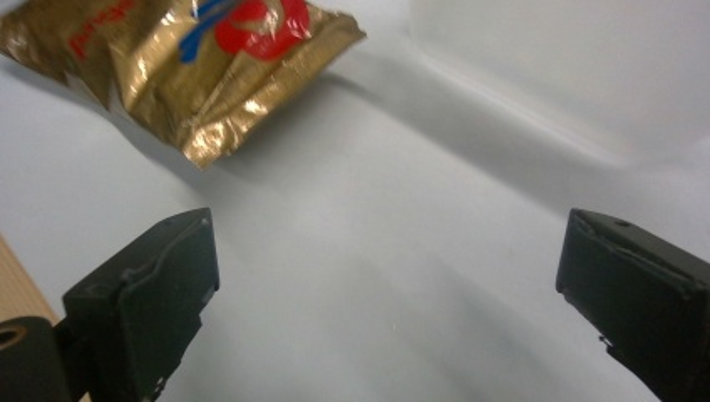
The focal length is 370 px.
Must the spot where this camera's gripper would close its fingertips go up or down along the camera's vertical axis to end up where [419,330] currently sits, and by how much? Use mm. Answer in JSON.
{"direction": "down", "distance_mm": 38}

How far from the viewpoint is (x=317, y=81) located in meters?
0.187

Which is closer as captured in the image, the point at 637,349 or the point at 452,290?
the point at 637,349

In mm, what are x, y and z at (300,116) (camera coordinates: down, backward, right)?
(-41, -176, -26)

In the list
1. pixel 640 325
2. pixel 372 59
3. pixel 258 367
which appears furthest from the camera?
pixel 372 59

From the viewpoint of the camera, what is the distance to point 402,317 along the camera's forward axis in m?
0.127

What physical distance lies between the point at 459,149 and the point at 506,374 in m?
0.091

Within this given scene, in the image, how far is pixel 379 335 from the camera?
125 millimetres

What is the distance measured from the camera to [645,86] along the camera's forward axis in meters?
0.155

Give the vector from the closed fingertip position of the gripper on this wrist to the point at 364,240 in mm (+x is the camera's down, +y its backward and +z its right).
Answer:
(9, -30, -5)

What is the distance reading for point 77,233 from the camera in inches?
5.92

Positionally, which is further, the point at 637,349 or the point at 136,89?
the point at 136,89

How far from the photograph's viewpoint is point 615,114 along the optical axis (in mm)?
168

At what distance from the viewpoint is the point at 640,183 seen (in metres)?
0.150

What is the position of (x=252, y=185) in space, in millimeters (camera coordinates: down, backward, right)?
(-7, -158, -44)

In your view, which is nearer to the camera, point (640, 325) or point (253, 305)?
point (640, 325)

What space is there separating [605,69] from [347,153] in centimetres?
12.1

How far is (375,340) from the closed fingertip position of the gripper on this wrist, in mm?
43

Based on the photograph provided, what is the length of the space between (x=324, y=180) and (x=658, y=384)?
0.400 feet

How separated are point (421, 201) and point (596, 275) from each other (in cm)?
7.8

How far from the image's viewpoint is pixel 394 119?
172 millimetres

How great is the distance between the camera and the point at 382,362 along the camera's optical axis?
120 millimetres

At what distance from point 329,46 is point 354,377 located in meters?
0.127

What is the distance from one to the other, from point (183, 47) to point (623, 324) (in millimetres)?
165

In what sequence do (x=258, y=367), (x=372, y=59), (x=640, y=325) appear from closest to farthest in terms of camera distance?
(x=640, y=325) → (x=258, y=367) → (x=372, y=59)

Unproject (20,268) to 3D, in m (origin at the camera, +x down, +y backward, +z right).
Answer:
(0.027, -0.144, -0.133)

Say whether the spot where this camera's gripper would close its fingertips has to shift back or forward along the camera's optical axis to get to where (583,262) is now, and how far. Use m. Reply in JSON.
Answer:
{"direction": "back", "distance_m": 0.031}
